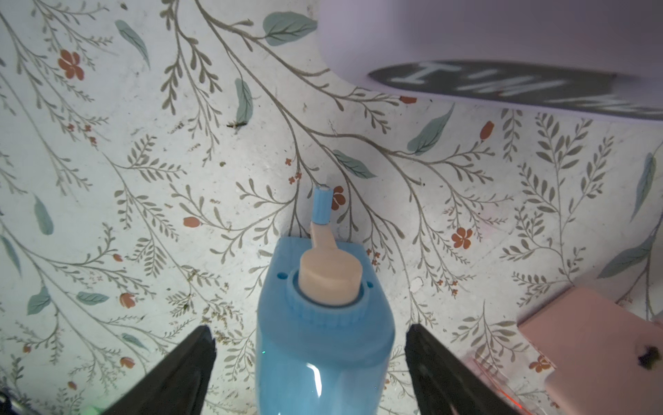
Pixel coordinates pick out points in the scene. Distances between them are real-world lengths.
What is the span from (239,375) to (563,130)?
26.9 centimetres

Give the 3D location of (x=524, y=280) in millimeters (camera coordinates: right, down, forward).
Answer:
(143, 48, 158)

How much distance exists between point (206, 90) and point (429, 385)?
0.536ft

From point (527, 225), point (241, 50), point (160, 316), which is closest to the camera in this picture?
point (241, 50)

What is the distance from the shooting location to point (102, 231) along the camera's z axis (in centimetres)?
15.6

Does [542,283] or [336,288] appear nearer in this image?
[336,288]

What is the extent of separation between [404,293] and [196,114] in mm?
172

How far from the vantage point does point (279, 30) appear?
0.123 meters

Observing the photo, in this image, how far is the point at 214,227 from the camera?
0.502 feet

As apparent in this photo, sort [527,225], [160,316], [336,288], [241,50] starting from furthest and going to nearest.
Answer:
[160,316] → [527,225] → [241,50] → [336,288]

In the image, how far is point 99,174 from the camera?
0.145 metres

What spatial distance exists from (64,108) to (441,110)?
0.218 m

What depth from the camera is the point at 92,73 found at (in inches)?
5.12

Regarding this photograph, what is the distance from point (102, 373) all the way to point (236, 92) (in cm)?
23.6

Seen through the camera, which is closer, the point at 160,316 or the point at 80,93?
the point at 80,93

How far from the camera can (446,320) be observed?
16.8 cm

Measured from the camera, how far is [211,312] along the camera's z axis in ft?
0.561

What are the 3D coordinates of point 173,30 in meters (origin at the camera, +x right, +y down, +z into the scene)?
(-0.075, -0.087, 0.123)

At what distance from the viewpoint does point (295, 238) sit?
144 millimetres

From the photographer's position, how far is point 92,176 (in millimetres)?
146

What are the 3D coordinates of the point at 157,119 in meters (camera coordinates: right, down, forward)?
(-0.092, -0.047, 0.136)

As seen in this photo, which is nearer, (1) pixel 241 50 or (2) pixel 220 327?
(1) pixel 241 50

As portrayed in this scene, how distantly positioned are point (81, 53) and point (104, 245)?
4.34 inches
